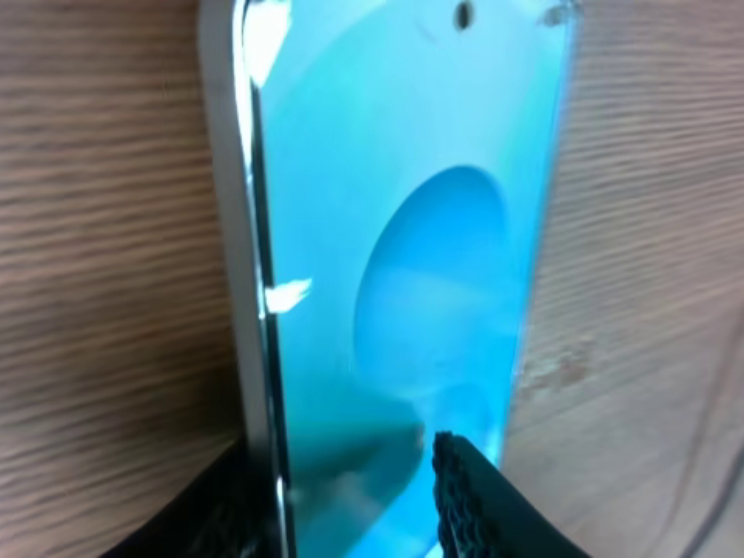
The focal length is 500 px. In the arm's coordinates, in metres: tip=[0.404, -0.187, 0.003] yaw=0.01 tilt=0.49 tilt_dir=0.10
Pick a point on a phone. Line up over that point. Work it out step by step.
Phone: pixel (383, 99)
Going straight down, the gripper lands at: (357, 457)
Error right in the image ~ 0.003 m
Error up in the image ~ 0.064 m
Image right, in the arm's axes = (cos(yaw), sin(yaw)) = (cos(0.01), sin(0.01)) = (1.000, 0.010)
Image up, in the arm's axes = (-sin(yaw), cos(yaw)) = (-0.010, 1.000)
Move = error right * image right + error up * image up = 0.003 * (1.000, 0.010) + 0.064 * (-0.010, 1.000) = (0.002, 0.064) m
Goal = tip + move = (0.404, -0.187) + (0.002, 0.064) = (0.406, -0.123) m
Distance to move = sqrt(0.002**2 + 0.064**2) = 0.064 m
Already lined up (within 0.02 m)? 0.064 >= 0.02, so no
